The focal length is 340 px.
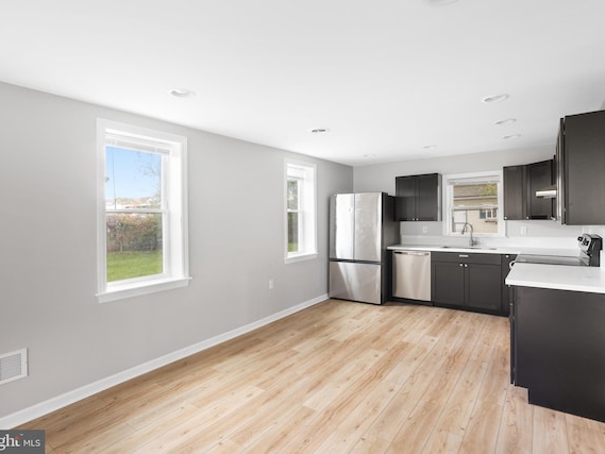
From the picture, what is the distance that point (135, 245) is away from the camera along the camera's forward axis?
3.22 m

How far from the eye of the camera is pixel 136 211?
319 centimetres

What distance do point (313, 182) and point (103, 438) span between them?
4071 millimetres

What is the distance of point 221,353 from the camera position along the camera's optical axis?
353cm

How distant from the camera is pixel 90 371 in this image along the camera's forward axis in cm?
277

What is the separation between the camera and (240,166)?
4108 millimetres

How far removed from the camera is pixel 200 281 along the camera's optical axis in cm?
363

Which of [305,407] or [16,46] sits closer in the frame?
[16,46]

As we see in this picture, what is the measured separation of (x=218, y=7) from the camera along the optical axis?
158 centimetres

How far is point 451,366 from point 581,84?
2.53 metres

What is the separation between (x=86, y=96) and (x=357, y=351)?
3.30m

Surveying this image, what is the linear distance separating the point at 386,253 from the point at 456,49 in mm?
3731

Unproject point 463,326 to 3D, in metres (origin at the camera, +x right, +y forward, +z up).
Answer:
(2.01, 4.20, -1.25)

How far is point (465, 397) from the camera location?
2.58m

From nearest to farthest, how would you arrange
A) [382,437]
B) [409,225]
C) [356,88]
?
[382,437] → [356,88] → [409,225]

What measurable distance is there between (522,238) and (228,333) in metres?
4.29

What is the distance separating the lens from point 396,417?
7.70 ft

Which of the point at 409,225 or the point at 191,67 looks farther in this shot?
the point at 409,225

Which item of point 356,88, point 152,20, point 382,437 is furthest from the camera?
point 356,88

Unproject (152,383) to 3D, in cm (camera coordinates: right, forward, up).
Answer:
(-128, 294, -133)

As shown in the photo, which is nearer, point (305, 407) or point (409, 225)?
point (305, 407)

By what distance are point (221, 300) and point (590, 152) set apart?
139 inches

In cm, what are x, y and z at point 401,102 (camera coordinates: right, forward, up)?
(84, 285, 105)
